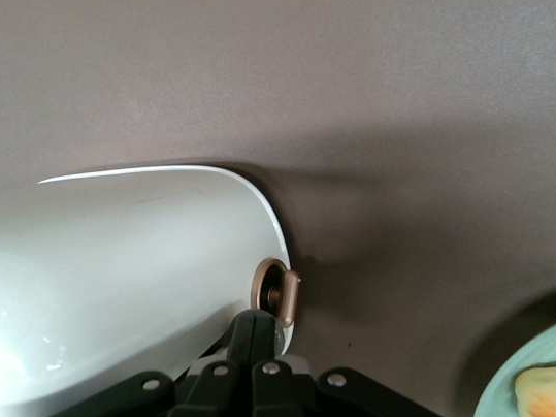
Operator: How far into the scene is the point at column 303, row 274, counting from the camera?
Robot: 25 centimetres
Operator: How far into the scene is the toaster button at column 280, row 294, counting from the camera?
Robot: 21 centimetres
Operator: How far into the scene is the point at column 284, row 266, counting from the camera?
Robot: 22 centimetres
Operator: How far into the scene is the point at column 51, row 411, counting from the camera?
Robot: 11 centimetres
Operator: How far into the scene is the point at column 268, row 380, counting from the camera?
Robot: 10 centimetres
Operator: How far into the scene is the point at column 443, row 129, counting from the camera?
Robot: 19 centimetres
